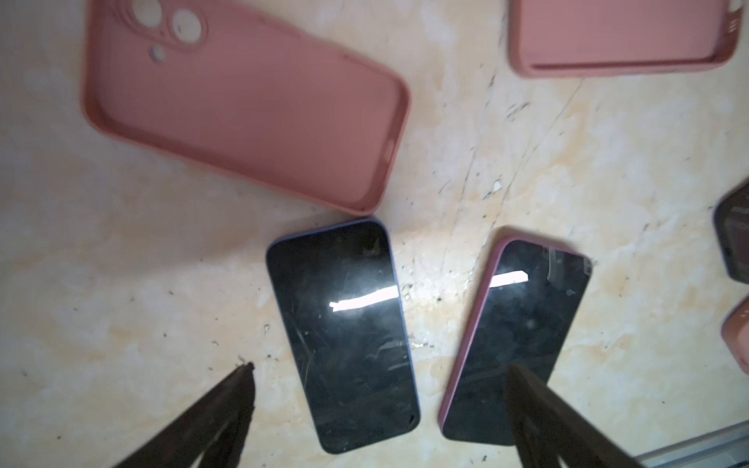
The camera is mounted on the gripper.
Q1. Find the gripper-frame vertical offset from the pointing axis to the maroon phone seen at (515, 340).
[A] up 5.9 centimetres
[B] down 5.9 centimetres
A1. B

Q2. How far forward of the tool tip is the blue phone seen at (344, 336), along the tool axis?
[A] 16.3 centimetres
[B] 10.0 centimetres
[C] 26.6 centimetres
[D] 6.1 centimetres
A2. D

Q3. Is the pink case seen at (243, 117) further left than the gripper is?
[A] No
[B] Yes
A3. B

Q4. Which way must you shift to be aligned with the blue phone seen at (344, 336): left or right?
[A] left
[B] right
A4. A

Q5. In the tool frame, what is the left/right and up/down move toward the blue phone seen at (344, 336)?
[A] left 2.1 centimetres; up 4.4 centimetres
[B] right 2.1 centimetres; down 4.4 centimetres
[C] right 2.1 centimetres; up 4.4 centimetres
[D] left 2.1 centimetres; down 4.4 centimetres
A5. D

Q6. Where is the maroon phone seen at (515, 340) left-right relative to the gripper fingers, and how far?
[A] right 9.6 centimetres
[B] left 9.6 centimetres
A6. A

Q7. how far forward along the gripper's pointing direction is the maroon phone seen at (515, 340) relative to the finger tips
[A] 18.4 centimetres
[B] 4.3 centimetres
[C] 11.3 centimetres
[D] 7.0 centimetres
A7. D

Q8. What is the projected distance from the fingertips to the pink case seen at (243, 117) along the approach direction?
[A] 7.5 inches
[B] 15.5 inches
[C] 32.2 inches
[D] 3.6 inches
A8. D

